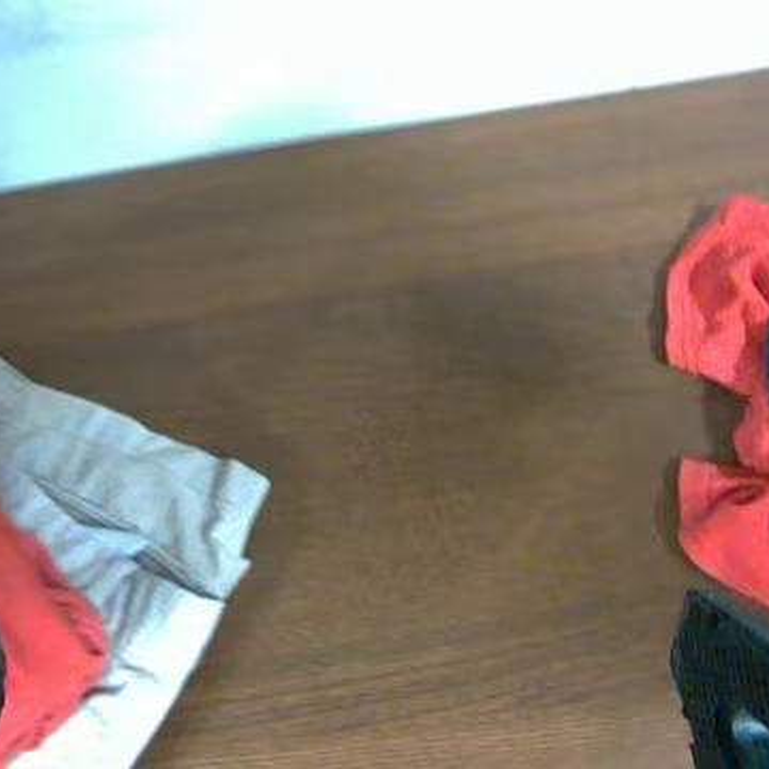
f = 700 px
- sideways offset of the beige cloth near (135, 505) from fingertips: left: 12.0 cm
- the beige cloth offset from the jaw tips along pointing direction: 25.8 cm
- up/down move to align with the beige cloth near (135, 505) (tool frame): down: 16.6 cm
